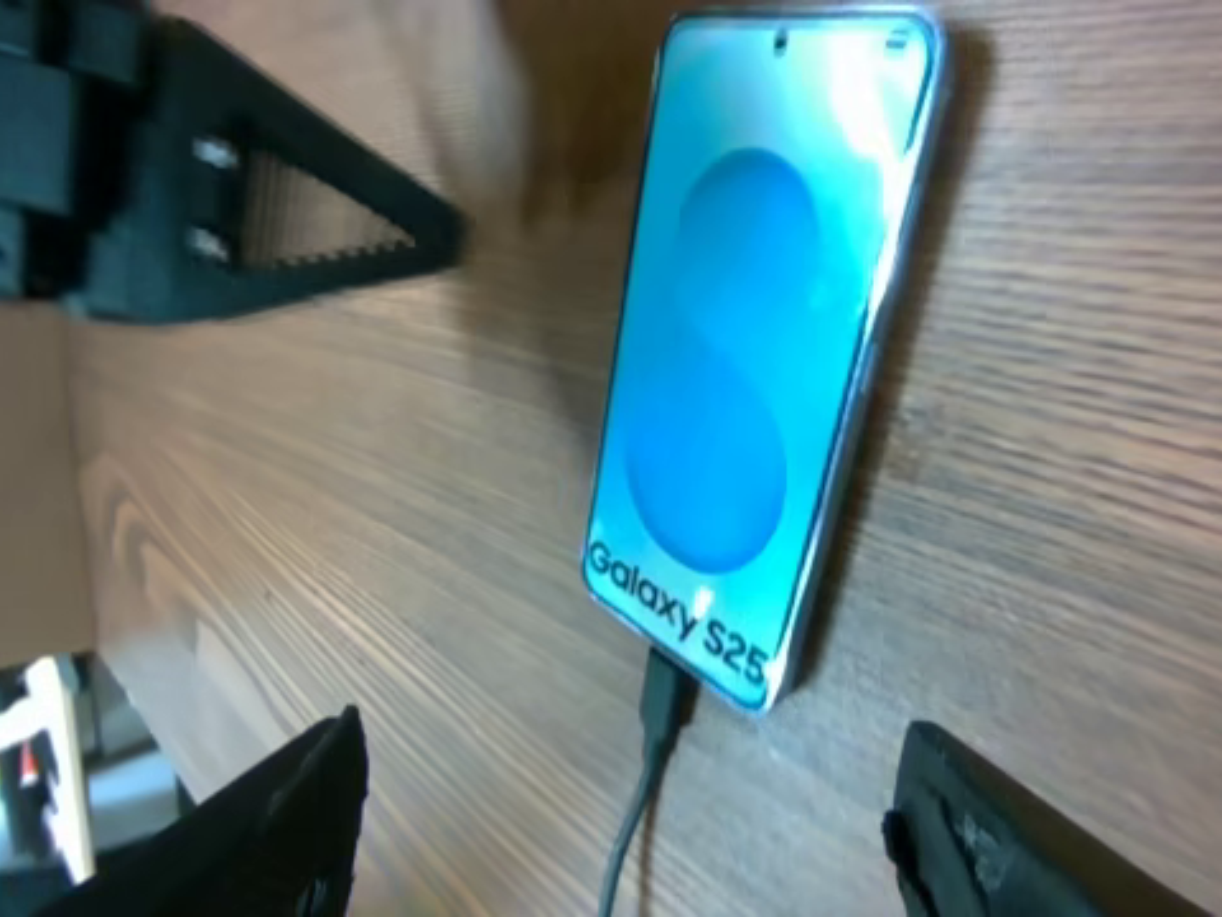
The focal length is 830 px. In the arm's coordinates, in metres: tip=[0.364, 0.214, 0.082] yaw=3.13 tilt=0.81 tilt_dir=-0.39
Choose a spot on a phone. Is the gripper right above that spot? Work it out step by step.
Phone: at (800, 92)
Spot straight below the gripper: (958, 585)
Error right in the image ≈ -0.033 m
Error up in the image ≈ 0.094 m
Image right, in the arm's axes = (cos(yaw), sin(yaw)) = (cos(3.13), sin(3.13)) = (-1.000, 0.012)
Image up, in the arm's axes = (-sin(yaw), cos(yaw)) = (-0.012, -1.000)
Move = error right · image right + error up · image up = -0.033 · (-1.000, 0.012) + 0.094 · (-0.012, -1.000) = (0.032, -0.094) m
Target = tip + move = (0.364, 0.214) + (0.032, -0.094) = (0.396, 0.120) m
Distance to move = √(0.032² + (-0.094)²) = 0.099 m
Lined up (within 0.02 m)? 0.099 ≥ 0.02, so no
